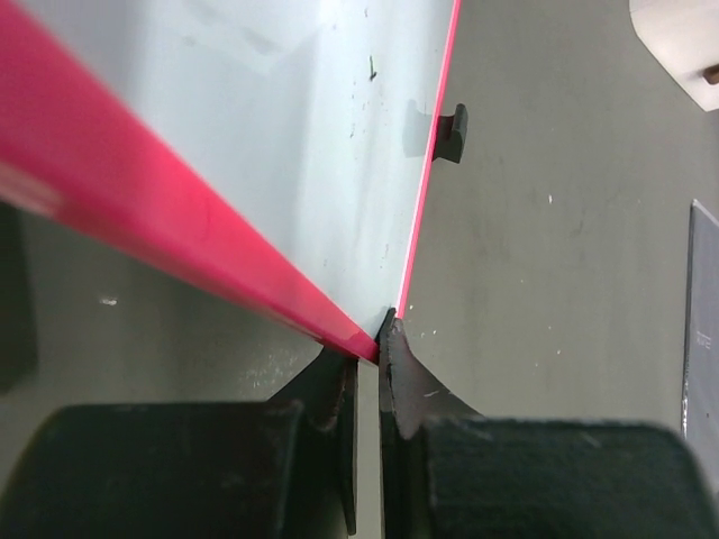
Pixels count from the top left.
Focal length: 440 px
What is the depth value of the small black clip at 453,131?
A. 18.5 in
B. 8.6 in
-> B. 8.6 in
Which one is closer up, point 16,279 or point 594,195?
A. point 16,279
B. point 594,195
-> A. point 16,279
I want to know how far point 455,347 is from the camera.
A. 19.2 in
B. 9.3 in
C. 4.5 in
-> B. 9.3 in
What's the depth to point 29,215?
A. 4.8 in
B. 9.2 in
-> A. 4.8 in
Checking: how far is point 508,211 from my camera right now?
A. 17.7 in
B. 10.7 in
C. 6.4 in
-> B. 10.7 in
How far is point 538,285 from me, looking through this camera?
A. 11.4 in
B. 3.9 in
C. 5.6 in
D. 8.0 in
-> A. 11.4 in
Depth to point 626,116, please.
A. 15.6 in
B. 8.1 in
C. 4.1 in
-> A. 15.6 in
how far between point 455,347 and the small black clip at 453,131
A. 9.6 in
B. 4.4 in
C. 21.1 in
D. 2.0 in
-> B. 4.4 in
